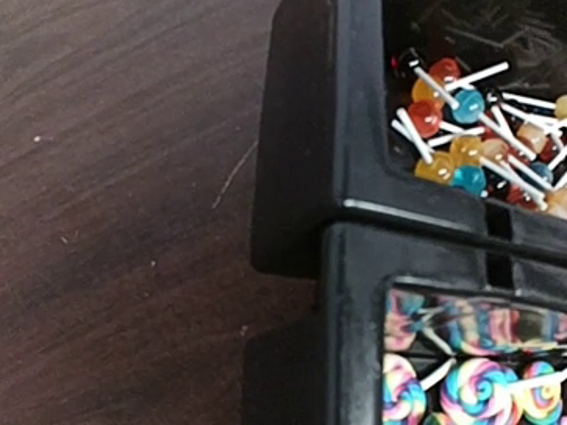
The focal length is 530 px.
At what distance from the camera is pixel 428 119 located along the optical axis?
0.195m

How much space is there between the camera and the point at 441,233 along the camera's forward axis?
91 mm

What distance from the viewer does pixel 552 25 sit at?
180 mm

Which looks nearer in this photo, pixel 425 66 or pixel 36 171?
pixel 425 66

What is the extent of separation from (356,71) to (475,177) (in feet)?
0.369

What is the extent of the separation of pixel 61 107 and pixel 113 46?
0.138 feet

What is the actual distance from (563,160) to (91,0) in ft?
0.853

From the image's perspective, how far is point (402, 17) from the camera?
0.188 metres

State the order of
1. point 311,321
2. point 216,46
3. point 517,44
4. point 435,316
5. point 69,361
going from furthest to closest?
point 216,46 → point 69,361 → point 517,44 → point 435,316 → point 311,321

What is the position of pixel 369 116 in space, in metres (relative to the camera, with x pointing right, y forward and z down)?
(0.015, 0.092, -0.017)

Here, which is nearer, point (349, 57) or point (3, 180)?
point (349, 57)

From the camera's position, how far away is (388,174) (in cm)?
8.9

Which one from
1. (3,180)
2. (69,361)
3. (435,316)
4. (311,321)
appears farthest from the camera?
(3,180)

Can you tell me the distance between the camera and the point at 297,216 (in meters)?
0.096

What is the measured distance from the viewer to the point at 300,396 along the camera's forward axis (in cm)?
8.4

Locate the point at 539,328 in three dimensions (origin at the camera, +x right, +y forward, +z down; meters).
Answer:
(0.064, 0.118, 0.029)

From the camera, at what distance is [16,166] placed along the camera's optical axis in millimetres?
241

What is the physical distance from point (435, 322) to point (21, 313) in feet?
0.623

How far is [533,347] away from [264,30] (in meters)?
0.203

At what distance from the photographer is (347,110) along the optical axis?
91mm

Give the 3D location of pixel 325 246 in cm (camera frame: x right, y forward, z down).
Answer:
(0.7, 8.4, 0.5)

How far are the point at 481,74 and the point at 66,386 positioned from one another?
22.5 cm

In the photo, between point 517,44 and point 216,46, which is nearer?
point 517,44
